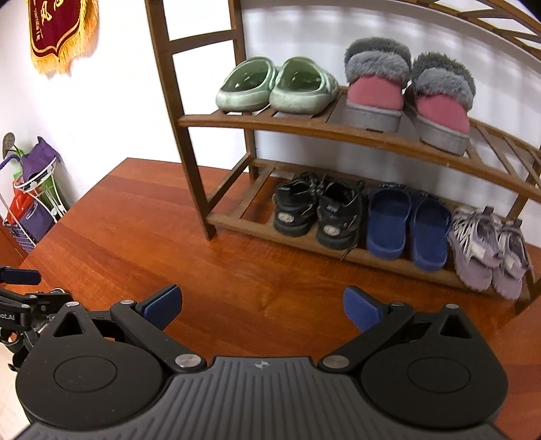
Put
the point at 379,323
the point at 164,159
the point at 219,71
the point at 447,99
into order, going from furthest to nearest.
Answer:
the point at 164,159, the point at 219,71, the point at 447,99, the point at 379,323

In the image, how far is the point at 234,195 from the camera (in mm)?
595

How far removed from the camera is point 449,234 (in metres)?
0.365

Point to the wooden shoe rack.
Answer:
[338, 134]

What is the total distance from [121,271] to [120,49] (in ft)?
2.024

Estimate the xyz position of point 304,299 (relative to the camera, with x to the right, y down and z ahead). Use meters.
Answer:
(0.068, 0.117, 0.393)

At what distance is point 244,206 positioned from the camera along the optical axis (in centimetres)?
48.7

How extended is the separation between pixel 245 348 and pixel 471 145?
439 mm

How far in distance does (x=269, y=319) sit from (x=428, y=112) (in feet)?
1.173

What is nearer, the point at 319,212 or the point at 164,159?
the point at 319,212

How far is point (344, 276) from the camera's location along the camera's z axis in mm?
414

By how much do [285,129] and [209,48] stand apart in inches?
14.13

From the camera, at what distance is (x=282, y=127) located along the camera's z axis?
274 millimetres

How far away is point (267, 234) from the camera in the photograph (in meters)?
0.426

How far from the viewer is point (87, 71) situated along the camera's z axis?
1.965ft

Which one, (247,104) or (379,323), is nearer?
(379,323)

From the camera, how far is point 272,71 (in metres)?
0.313

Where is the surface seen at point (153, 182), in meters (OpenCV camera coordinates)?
(-0.313, -0.127, 0.675)
